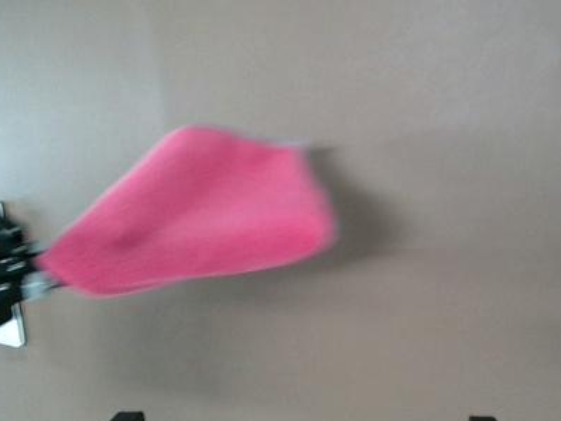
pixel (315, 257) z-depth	60.0 cm.
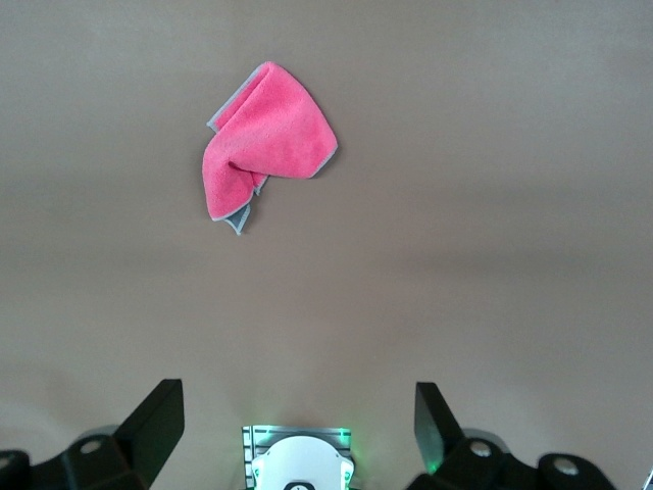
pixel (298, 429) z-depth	70.4 cm.
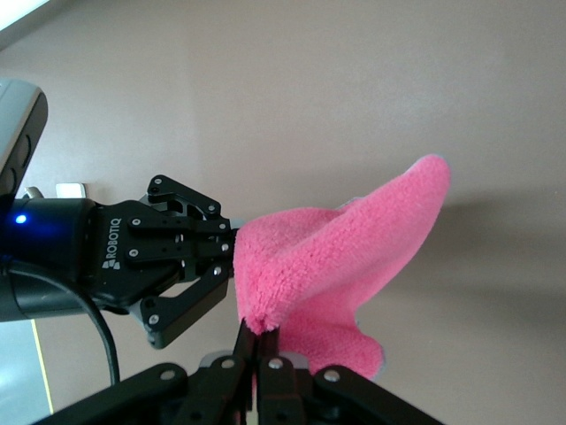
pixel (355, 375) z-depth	11.0 cm.
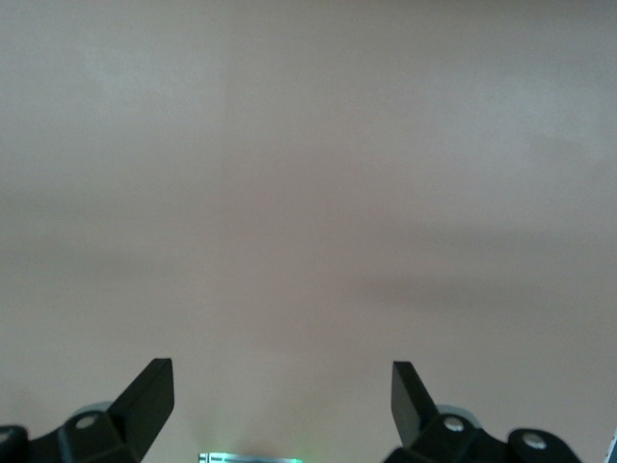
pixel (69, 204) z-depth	57.0 cm.
